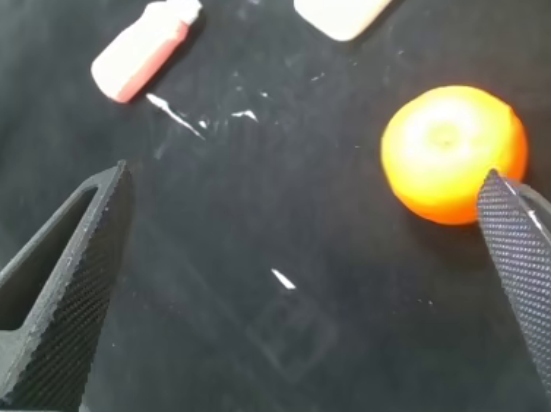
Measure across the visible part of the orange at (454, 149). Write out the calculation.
Physical span ≈ 7.2 cm
Opposite edges: (399, 198), (507, 103)
Apparent span = √((507 − 399)² + (198 − 103)²) = 144 px
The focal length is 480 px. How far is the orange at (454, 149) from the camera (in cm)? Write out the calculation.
Distance = focal length × physical span / apparent span = 480 × 7.2 / 144 = 24.0 cm
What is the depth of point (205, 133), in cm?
38.8
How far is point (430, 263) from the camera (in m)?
0.28
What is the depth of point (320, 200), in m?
0.32
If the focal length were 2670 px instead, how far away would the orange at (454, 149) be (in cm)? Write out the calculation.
Distance = focal length × physical span / apparent span = 2670 × 7.2 / 144 = 133.5 cm
